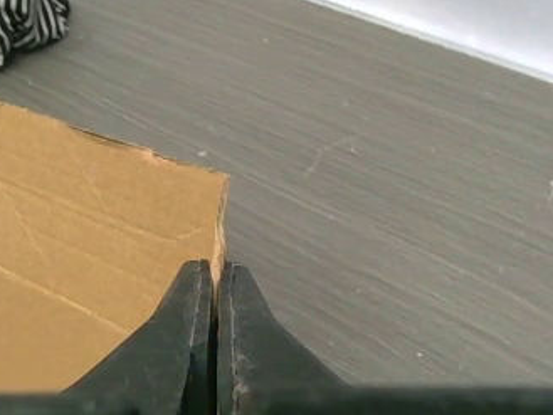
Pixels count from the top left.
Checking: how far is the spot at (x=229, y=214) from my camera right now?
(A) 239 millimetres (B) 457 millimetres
(B)
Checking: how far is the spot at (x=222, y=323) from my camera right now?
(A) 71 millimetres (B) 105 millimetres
(B)
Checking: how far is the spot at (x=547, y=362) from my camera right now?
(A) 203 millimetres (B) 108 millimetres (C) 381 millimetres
(C)
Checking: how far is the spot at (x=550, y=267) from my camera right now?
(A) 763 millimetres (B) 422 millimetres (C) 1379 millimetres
(B)
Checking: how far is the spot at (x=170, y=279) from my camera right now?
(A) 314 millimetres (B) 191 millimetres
(B)
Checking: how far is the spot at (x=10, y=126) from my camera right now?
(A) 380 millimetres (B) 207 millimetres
(B)
